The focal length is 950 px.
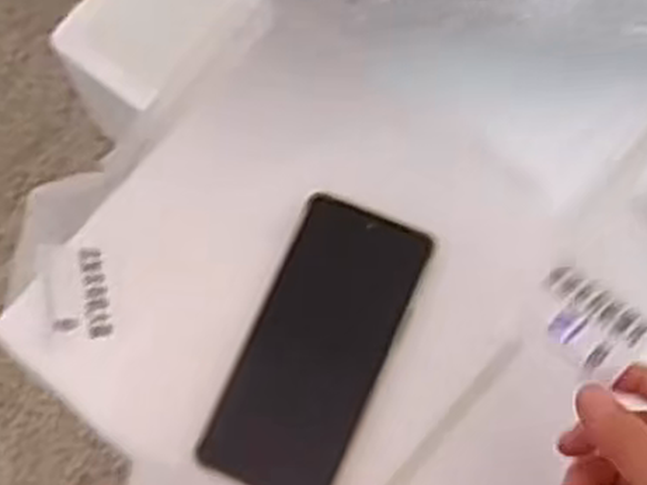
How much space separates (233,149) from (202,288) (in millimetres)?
80

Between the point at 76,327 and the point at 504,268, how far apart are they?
9.27 inches

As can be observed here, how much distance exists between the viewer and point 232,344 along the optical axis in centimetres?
52.3

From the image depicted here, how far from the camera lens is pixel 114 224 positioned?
545mm

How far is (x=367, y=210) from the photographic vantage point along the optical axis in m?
0.534

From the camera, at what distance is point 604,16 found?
50.4 cm

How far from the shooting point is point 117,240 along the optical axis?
1.778 ft

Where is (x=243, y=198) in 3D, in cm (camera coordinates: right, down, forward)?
(-4.5, -2.4, 54.3)

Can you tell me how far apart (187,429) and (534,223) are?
218mm

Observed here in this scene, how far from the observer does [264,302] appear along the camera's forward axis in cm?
52.8

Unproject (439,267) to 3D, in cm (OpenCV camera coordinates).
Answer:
(6.3, 1.4, 52.2)

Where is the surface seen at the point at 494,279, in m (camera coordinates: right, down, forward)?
(0.092, 0.021, 0.515)

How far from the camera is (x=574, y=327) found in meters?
0.433

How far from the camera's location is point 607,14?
1.649 ft

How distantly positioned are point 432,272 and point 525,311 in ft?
0.177

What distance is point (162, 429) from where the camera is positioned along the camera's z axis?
0.504m

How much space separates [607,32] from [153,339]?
291 mm
